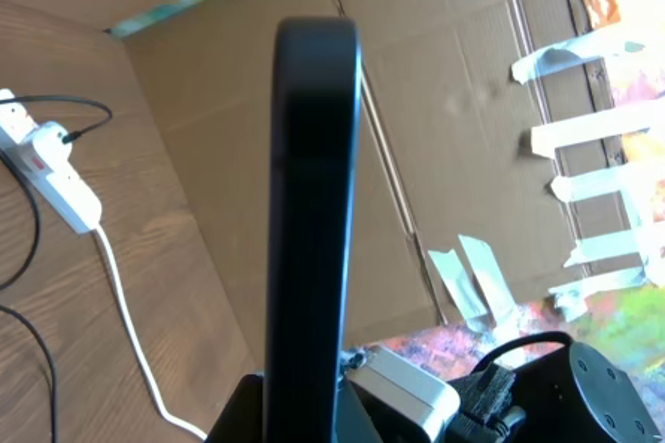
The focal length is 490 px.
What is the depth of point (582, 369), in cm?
23.7
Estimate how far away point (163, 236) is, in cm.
90.6
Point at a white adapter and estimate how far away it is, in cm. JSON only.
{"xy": [29, 142], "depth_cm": 56.2}
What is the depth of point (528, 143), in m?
0.95
